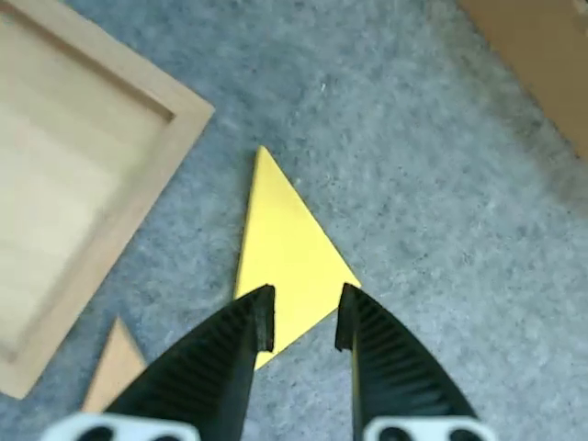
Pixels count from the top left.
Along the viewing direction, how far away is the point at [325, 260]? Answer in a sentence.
Measured from the camera, the point at [325, 260] is 173 millimeters away.
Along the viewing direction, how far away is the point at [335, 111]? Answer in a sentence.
Measured from the camera, the point at [335, 111] is 169 millimeters away.
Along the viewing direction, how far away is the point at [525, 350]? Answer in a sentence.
Measured from the camera, the point at [525, 350] is 204 millimeters away.
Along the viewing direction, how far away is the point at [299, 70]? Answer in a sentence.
Measured from the camera, the point at [299, 70] is 164 millimeters away.
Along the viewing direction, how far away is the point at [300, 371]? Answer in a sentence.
Measured from the camera, the point at [300, 371] is 176 millimeters away.
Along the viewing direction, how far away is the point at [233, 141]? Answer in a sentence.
Measured from the camera, the point at [233, 141] is 160 millimeters away.
